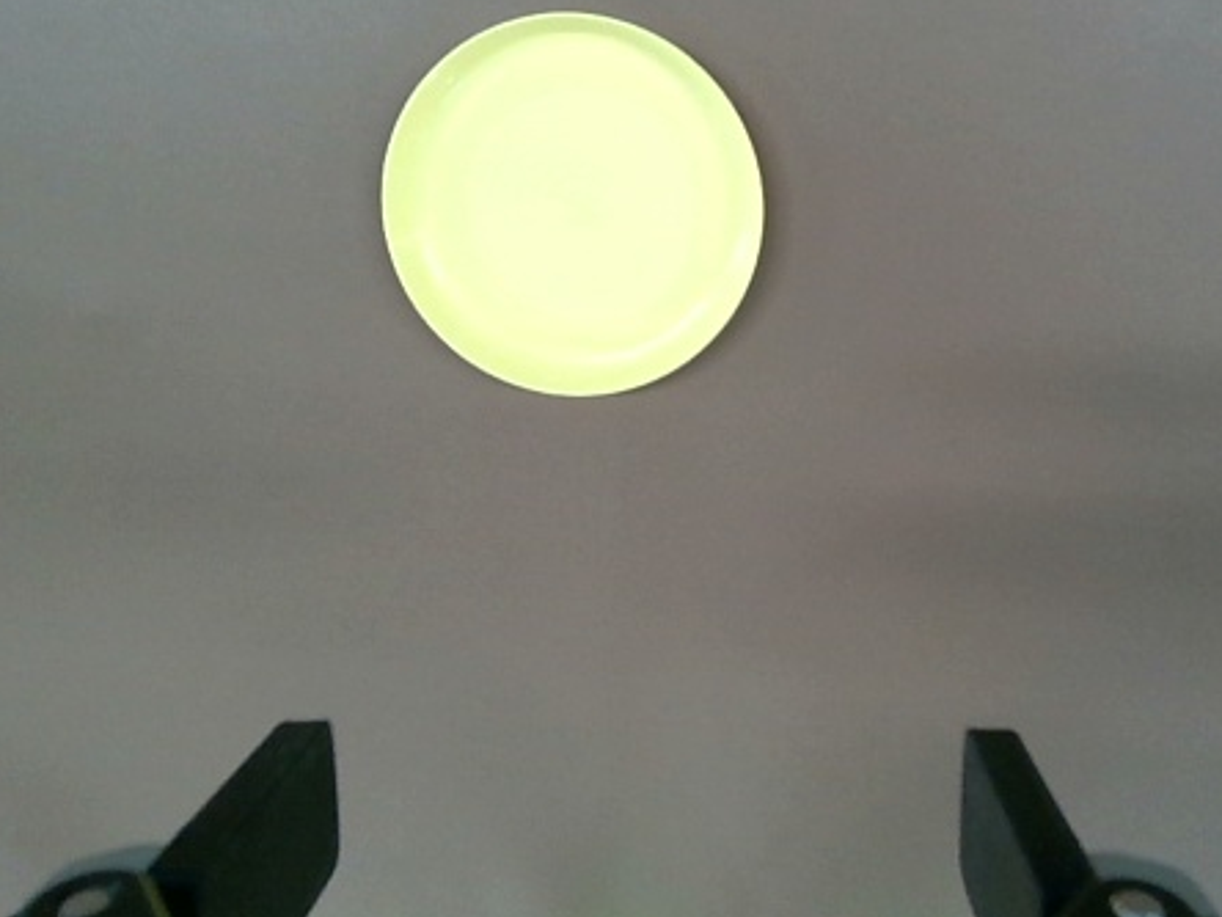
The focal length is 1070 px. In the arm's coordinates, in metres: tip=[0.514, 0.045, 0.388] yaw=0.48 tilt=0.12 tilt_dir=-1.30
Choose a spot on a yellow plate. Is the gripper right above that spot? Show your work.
Yellow plate: pixel (573, 210)
Going straight down, the gripper lands at: (719, 315)
Error right in the image ≈ -0.072 m
Error up in the image ≈ 0.052 m
Image right, in the arm's axes = (cos(yaw), sin(yaw)) = (cos(0.48), sin(0.48)) = (0.887, 0.462)
Image up, in the arm's axes = (-sin(yaw), cos(yaw)) = (-0.462, 0.887)
Move = error right × image right + error up × image up = -0.072 × (0.887, 0.462) + 0.052 × (-0.462, 0.887) = (-0.088, 0.013) m
Target = tip + move = (0.514, 0.045) + (-0.088, 0.013) = (0.426, 0.058) m
Length of the move = √((-0.088)² + 0.013²) = 0.089 m
Lined up (within 0.02 m)? 0.089 ≥ 0.02, so no
